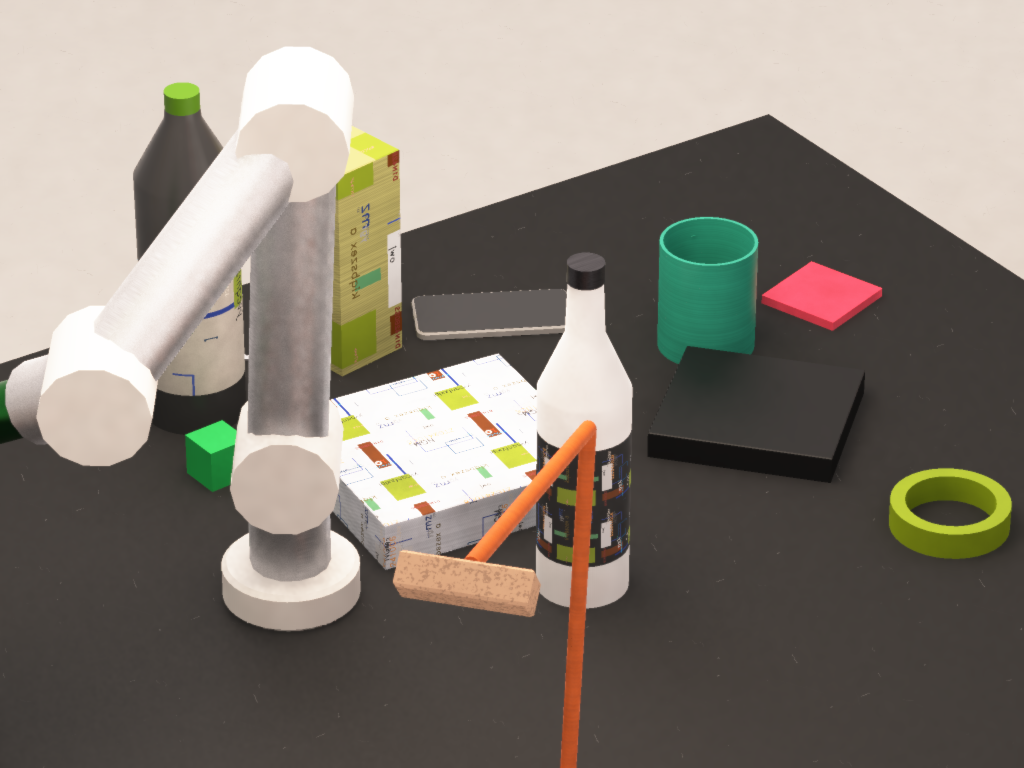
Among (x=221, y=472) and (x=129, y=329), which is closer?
(x=129, y=329)

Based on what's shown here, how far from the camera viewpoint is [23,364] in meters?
3.187

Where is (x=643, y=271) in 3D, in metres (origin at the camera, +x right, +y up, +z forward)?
(0.121, 0.103, 3.872)

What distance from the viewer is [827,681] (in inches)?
130.79

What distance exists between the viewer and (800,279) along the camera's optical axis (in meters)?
3.842

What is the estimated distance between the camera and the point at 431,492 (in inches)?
136.74

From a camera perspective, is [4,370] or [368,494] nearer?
[368,494]

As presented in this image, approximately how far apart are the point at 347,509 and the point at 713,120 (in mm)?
2336

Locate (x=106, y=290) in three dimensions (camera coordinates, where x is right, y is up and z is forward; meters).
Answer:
(-0.515, 0.119, 5.356)

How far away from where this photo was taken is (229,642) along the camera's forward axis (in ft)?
11.045

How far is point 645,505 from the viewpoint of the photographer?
11.606 feet

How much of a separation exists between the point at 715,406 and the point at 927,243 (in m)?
0.390

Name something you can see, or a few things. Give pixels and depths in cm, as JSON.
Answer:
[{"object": "mug", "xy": [707, 287], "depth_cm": 368.1}, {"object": "bottle", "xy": [562, 406], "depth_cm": 331.4}]

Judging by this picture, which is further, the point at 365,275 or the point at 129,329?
the point at 365,275

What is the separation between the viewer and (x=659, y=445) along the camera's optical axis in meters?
3.592

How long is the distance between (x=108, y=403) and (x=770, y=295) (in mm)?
892

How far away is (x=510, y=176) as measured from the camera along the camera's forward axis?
5613 mm

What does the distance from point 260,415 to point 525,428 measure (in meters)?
0.327
